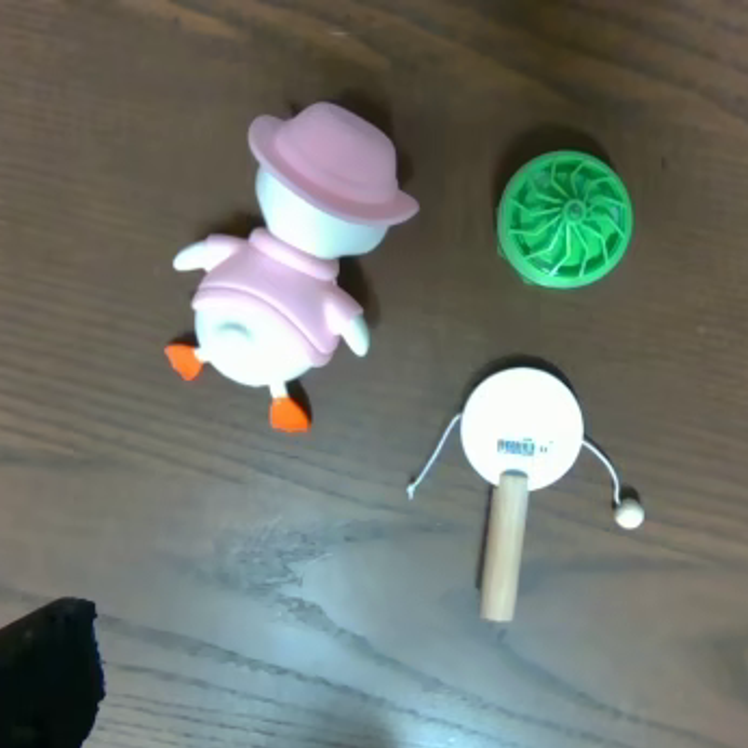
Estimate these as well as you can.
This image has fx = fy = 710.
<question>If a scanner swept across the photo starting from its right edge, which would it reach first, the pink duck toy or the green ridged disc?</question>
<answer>the green ridged disc</answer>
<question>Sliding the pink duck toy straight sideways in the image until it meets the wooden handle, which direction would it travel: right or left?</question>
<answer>right</answer>
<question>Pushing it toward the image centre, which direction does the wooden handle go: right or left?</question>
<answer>left</answer>
